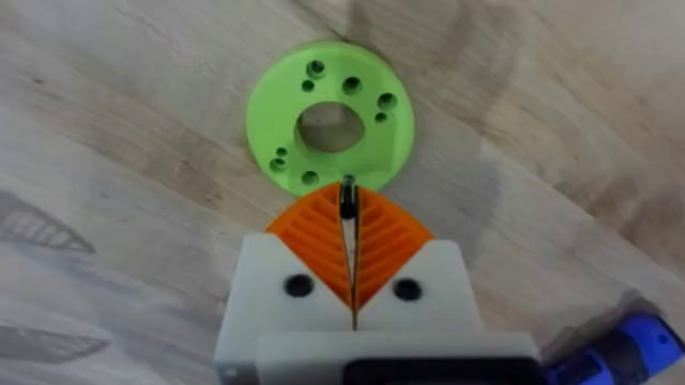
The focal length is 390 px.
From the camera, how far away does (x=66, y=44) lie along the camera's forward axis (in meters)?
0.200

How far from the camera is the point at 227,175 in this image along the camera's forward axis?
242mm

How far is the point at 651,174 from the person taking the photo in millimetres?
244

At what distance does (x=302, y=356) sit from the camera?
104mm

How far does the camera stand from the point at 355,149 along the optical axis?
218 mm

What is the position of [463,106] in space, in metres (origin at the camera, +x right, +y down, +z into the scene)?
(0.065, -0.045, 0.219)

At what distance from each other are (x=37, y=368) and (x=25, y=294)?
9.5 cm

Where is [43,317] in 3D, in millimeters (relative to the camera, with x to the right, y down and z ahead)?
(-241, 103, 310)

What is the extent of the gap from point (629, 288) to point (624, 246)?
4.6 centimetres

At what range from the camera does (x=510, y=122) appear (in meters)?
0.224

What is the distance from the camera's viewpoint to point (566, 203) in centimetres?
25.5

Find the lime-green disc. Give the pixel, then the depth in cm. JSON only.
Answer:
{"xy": [268, 112], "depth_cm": 20.0}

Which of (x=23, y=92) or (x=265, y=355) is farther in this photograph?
(x=23, y=92)

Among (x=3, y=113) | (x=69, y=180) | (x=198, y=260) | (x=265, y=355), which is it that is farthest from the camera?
(x=198, y=260)

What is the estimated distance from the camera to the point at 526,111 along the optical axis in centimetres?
22.1

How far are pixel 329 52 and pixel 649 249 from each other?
263mm

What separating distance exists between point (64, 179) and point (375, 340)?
0.758ft

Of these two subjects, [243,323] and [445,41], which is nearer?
[243,323]

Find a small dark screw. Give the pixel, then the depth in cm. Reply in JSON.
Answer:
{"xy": [347, 201], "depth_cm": 18.4}
